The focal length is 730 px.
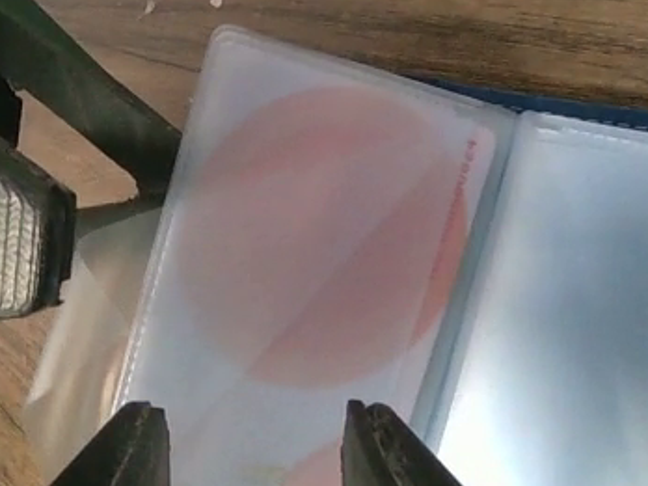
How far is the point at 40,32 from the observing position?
129mm

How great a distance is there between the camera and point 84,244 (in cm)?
12.8

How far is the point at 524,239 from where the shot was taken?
132 mm

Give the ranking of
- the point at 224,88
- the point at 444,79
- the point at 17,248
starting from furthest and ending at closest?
the point at 444,79 > the point at 224,88 > the point at 17,248

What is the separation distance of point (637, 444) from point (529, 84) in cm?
6.9

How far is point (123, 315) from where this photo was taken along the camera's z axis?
12.3 cm

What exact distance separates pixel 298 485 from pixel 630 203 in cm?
7.0

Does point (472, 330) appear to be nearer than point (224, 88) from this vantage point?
No

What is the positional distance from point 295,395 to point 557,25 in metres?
0.088

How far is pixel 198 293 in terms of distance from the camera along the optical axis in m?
0.114

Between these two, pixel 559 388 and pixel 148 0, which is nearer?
pixel 559 388

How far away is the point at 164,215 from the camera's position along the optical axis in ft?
0.372

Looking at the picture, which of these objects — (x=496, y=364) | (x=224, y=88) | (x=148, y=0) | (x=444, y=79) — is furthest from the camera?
(x=148, y=0)

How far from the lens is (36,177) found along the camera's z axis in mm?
82

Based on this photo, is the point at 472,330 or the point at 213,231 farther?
the point at 472,330

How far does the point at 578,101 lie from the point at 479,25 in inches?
1.10

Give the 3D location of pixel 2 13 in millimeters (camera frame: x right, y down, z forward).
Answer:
(-61, -43, 128)

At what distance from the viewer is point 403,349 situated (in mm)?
132

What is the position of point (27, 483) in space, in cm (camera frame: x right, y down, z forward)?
(-10.3, 8.3, 24.8)

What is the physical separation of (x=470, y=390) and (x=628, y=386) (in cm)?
2.7

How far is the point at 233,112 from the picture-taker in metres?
0.111

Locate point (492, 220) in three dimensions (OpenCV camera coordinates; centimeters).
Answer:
(3.0, -0.4, 13.6)
